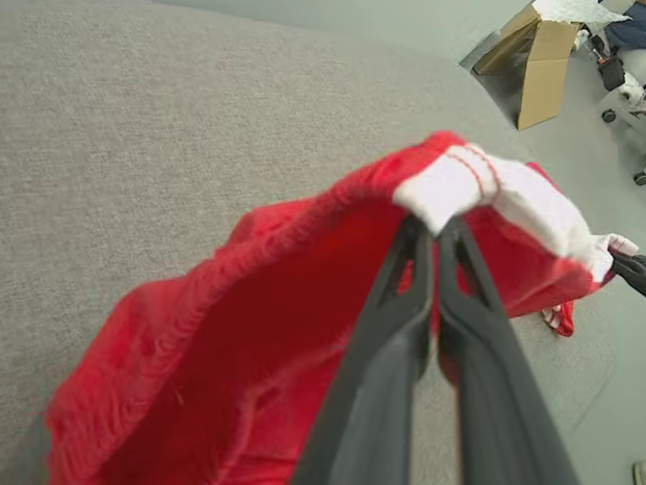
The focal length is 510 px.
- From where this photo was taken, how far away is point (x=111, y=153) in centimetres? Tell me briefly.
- The camera is separated from point (x=111, y=153) by 31.1 centimetres.
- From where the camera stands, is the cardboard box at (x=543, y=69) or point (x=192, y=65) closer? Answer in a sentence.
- Between point (x=192, y=65) and the cardboard box at (x=543, y=69), the nearer to the camera turns out to be point (x=192, y=65).
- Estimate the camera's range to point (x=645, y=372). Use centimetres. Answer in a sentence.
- Seen from the camera, point (x=645, y=372) lies at a depth of 123.6 centimetres.
